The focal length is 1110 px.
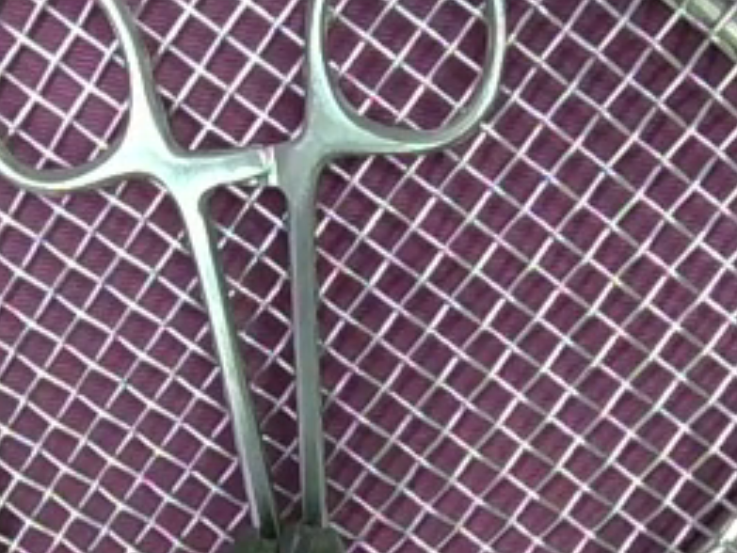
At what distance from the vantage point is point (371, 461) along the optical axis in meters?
0.152

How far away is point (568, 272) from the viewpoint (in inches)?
5.79

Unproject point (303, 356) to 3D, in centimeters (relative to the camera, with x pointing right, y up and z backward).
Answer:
(-0.9, -1.1, -14.6)

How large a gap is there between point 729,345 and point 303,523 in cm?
6.2

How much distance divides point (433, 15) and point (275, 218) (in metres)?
0.032

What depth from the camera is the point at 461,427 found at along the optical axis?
5.96 inches

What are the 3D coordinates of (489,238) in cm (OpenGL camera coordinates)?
(1.6, 0.5, -14.6)

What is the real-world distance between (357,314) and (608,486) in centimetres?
4.3

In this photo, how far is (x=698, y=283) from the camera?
0.484ft

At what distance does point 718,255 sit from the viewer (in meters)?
0.146

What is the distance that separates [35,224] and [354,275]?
0.042 m

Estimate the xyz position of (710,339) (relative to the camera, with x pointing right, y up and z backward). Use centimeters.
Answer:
(4.6, -0.9, -14.9)

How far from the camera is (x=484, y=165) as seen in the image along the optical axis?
0.473 ft

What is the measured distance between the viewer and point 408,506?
6.06 inches

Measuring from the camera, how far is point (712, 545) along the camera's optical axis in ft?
0.510

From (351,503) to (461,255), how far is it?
3.8 cm

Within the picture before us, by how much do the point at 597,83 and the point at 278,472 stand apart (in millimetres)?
66

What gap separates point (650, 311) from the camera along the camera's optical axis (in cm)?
14.8
